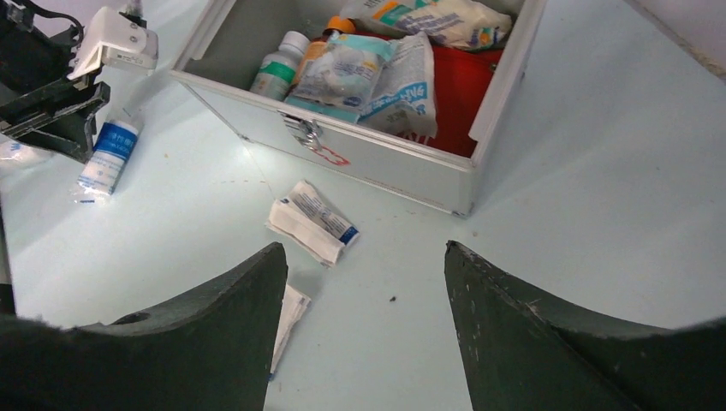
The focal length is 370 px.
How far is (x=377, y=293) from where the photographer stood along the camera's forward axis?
321 millimetres

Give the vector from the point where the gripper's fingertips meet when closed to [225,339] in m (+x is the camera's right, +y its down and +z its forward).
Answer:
(-0.032, 0.013, -0.065)

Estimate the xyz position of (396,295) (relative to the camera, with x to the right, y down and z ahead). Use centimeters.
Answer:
(2.6, 7.6, 31.6)

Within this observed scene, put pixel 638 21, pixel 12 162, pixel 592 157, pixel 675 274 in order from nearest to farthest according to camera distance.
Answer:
pixel 675 274
pixel 592 157
pixel 638 21
pixel 12 162

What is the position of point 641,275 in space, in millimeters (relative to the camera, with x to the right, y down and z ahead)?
(213, 53, 282)

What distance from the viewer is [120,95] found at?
46.2 cm

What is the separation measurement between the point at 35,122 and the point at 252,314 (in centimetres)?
39.2

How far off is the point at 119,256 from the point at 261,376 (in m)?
0.36

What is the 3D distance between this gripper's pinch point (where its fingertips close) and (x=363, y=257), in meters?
0.19

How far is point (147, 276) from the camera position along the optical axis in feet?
1.23

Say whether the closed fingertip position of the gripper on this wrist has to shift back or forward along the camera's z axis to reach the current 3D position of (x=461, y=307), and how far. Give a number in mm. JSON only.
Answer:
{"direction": "back", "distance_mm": 27}

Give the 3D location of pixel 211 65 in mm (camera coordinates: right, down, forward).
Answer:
(-134, -123, 317)

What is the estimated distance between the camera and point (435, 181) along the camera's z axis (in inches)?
10.35

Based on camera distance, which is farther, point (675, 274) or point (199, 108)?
point (199, 108)

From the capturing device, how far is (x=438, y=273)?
0.32 meters

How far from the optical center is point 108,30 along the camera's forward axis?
31.6 centimetres

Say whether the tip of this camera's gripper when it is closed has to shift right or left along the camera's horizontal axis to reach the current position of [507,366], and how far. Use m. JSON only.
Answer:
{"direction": "right", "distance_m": 0.033}

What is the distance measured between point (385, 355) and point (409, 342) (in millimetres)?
23

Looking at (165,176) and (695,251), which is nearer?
(695,251)

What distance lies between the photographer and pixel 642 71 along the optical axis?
1.085ft

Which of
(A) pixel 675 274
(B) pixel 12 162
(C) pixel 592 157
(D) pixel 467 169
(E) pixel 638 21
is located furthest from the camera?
(B) pixel 12 162

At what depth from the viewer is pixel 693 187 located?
29.3cm

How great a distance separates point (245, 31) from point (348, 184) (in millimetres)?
171

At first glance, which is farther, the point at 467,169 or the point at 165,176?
the point at 165,176

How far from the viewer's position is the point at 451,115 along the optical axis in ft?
0.98

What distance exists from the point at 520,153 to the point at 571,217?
0.231 feet

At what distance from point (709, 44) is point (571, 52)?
0.11 metres
